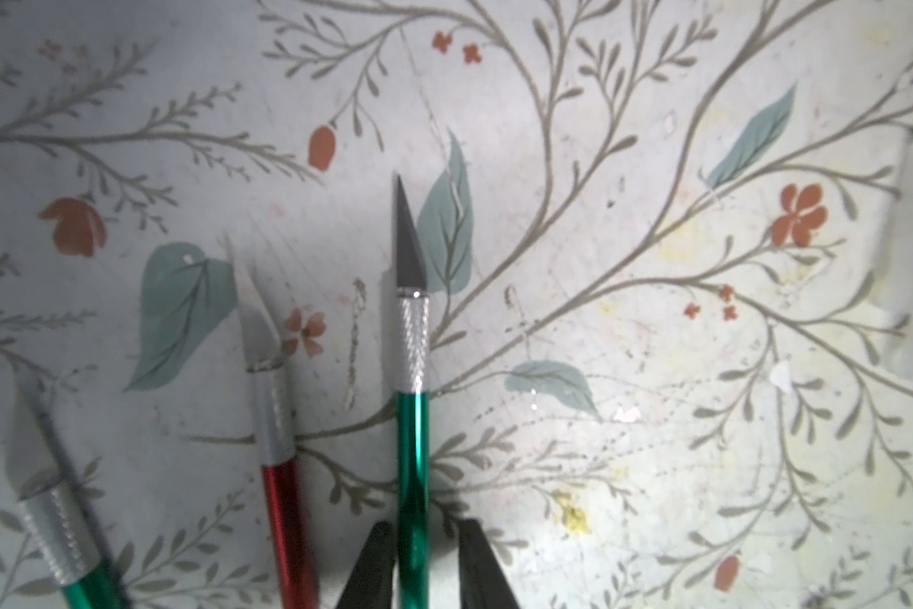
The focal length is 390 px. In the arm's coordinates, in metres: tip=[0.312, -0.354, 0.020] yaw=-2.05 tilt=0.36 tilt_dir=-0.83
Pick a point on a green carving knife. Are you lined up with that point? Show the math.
Green carving knife: at (60, 533)
Where the gripper would land: (422, 539)
Gap right in the image ≈ -0.078 m
Gap up in the image ≈ 0.010 m
Image right, in the arm's axes = (cos(yaw), sin(yaw)) = (cos(-2.05), sin(-2.05)) = (-0.461, -0.887)
Image up, in the arm's axes = (-sin(yaw), cos(yaw)) = (0.887, -0.461)
Move = gap right * image right + gap up * image up = -0.078 * (-0.461, -0.887) + 0.010 * (0.887, -0.461) = (0.045, 0.065) m
Target = tip + move = (0.312, -0.354) + (0.045, 0.065) = (0.357, -0.289) m
Length of the move = sqrt(0.045^2 + 0.065^2) = 0.079 m
Lined up (within 0.02 m)? 0.079 >= 0.02, so no
